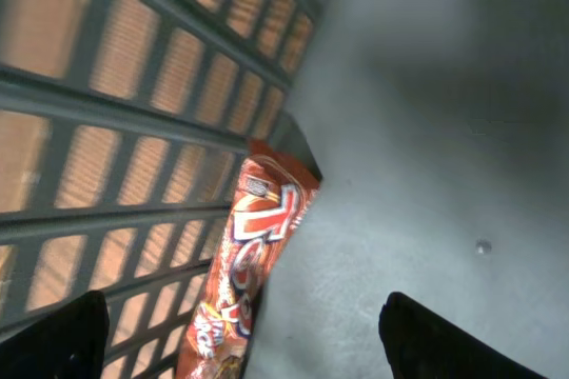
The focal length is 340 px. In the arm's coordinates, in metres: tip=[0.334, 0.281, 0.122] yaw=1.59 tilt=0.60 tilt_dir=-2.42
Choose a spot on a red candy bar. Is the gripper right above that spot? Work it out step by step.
Red candy bar: pixel (277, 185)
Where the gripper would land: (317, 249)
Offset right in the image: about -0.012 m
Offset up in the image: about 0.036 m
Image right, in the arm's axes = (cos(yaw), sin(yaw)) = (cos(1.59), sin(1.59)) = (-0.019, 1.000)
Image up, in the arm's axes = (-sin(yaw), cos(yaw)) = (-1.000, -0.019)
Move = offset right * image right + offset up * image up = -0.012 * (-0.019, 1.000) + 0.036 * (-1.000, -0.019) = (-0.036, -0.013) m
Target = tip + move = (0.334, 0.281) + (-0.036, -0.013) = (0.298, 0.268) m
Distance to move = sqrt((-0.036)^2 + (-0.013)^2) = 0.038 m
Lined up (within 0.02 m)? 0.038 >= 0.02, so no
